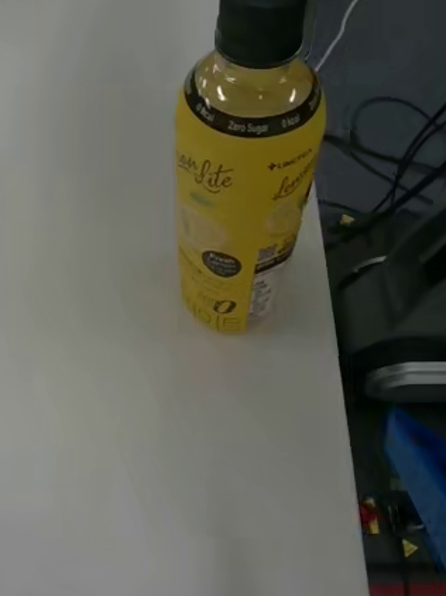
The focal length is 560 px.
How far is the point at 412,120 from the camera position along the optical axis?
1498 millimetres

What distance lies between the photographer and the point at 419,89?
1560 millimetres

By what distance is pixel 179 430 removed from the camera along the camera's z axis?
12.37 inches

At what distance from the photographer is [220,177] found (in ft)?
0.73

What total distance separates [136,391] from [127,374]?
0.039ft

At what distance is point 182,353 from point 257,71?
0.613 feet

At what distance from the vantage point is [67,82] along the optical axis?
1.506ft

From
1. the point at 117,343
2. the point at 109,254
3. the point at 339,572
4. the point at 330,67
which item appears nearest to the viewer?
the point at 339,572

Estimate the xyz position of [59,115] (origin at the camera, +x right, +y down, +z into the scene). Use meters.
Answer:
(-0.133, -0.150, 0.439)

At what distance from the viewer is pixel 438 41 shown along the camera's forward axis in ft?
5.48

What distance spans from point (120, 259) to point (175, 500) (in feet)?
0.52

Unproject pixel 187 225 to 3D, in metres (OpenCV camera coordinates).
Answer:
(-0.018, -0.036, 0.268)

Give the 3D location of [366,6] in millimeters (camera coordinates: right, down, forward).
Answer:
(463, -944, 1765)

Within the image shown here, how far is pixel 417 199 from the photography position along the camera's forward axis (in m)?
1.35

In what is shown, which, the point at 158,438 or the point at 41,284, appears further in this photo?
the point at 41,284

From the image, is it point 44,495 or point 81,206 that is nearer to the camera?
point 44,495

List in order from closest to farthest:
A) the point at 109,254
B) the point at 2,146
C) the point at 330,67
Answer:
the point at 109,254 → the point at 2,146 → the point at 330,67

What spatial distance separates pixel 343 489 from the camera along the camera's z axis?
0.30 metres

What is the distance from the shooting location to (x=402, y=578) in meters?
0.85

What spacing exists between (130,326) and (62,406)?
6.2cm

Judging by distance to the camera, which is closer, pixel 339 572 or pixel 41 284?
pixel 339 572

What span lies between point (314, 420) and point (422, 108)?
1430mm

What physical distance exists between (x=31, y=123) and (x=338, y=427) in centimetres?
32.6
